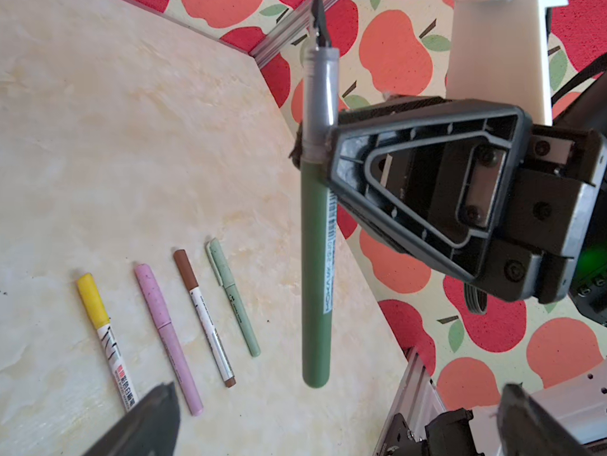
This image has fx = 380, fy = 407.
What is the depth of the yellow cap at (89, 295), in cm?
28.9
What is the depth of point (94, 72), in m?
0.441
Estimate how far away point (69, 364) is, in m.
0.279
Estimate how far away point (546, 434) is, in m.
0.074
